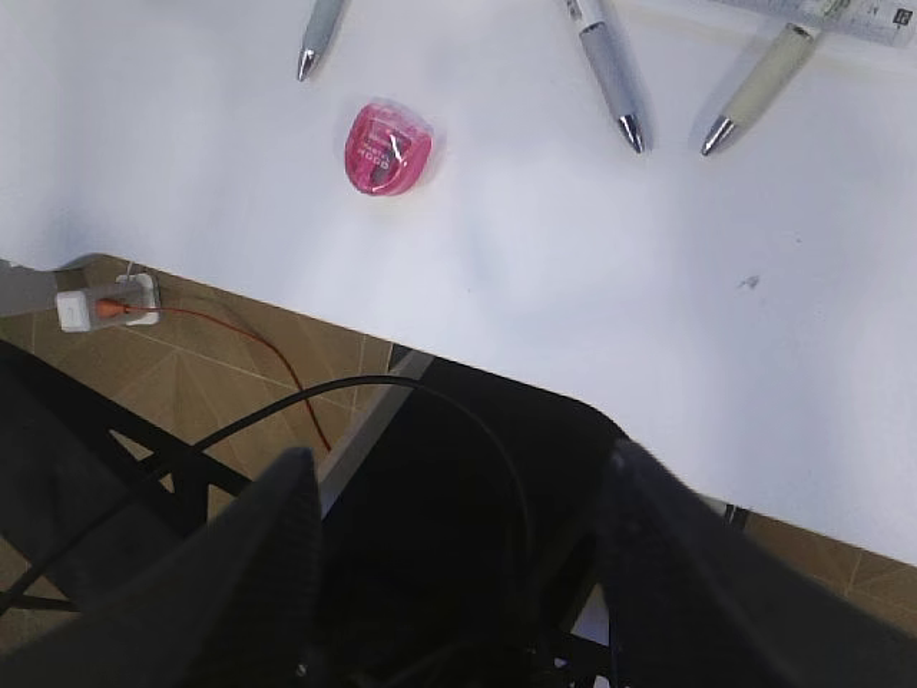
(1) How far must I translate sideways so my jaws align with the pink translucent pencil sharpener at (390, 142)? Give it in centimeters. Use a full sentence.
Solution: The lateral shift required before the jaws line up with the pink translucent pencil sharpener at (390, 142) is 2.5 centimeters left.
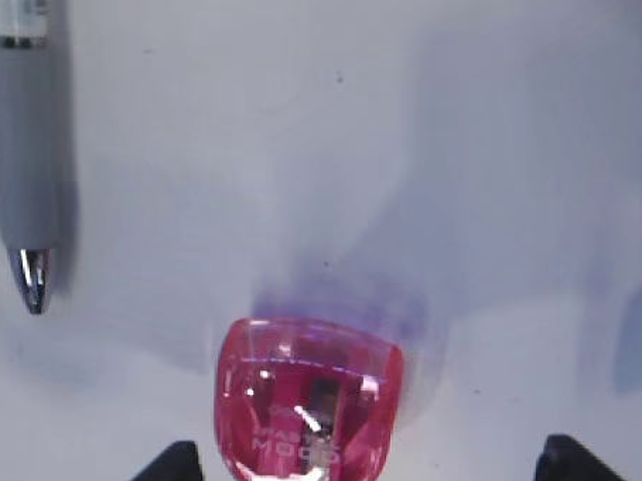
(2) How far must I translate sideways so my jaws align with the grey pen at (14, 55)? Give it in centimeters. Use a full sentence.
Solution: The lateral shift required before the jaws line up with the grey pen at (14, 55) is 6.2 centimeters left.
